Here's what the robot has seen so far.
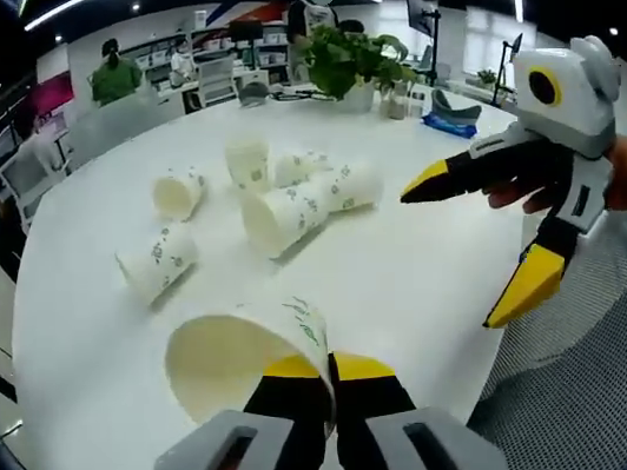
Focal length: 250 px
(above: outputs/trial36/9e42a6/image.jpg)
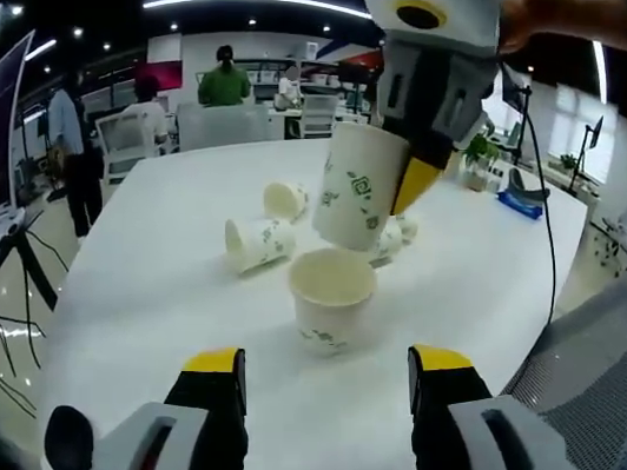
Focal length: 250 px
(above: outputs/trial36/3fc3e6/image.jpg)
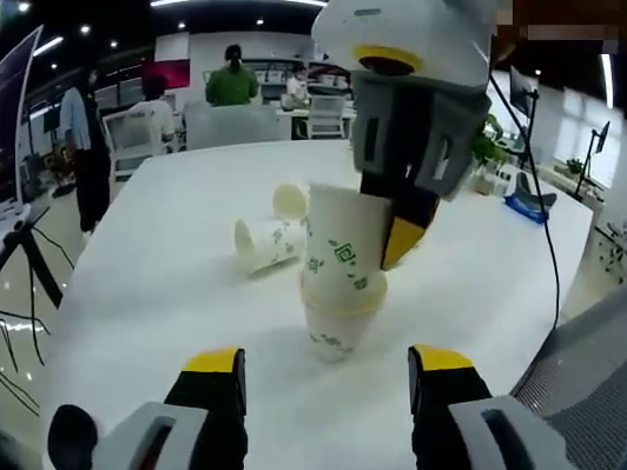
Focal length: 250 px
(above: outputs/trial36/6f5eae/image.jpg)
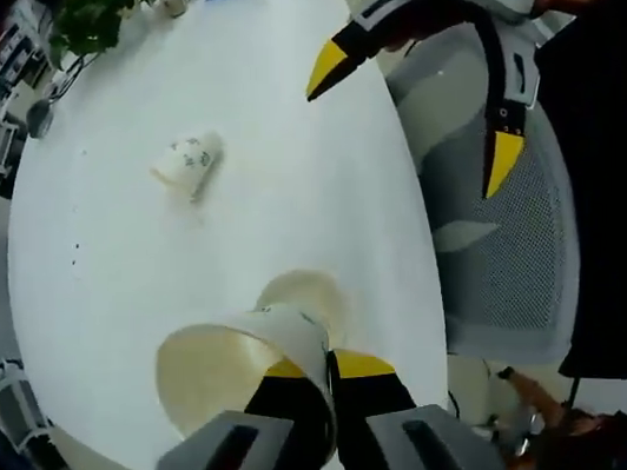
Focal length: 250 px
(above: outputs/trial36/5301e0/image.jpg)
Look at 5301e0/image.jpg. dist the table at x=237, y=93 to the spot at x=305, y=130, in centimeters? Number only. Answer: 13.6
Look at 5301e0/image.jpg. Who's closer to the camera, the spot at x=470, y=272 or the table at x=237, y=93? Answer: spot at x=470, y=272
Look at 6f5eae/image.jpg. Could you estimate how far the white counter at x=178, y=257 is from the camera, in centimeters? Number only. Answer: 35.8
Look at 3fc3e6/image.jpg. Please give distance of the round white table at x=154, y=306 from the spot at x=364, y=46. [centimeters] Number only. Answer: 668.7
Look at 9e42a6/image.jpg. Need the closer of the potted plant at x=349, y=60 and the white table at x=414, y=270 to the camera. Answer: white table
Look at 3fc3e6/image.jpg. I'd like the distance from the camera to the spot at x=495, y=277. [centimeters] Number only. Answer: 33.7
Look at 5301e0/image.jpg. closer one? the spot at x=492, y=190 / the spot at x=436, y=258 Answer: spot at x=492, y=190
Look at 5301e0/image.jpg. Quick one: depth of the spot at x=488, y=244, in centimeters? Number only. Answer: 23.8
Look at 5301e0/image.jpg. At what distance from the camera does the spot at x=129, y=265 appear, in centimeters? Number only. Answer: 30.3
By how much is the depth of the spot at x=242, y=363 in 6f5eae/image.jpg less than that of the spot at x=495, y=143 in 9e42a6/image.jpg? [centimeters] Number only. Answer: 5.0
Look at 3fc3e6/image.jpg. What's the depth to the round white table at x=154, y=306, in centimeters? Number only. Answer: 26.8
